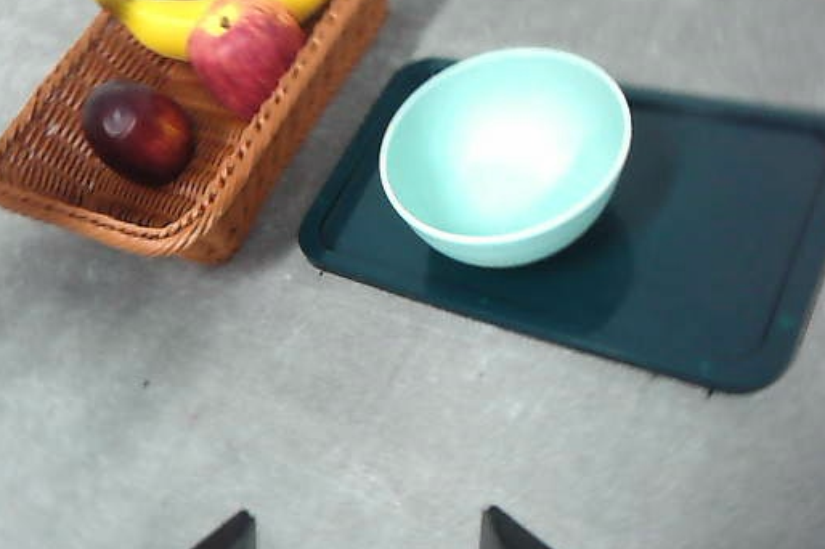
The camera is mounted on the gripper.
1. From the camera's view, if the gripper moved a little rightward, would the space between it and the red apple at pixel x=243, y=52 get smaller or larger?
larger
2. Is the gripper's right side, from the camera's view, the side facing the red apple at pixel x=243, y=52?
no
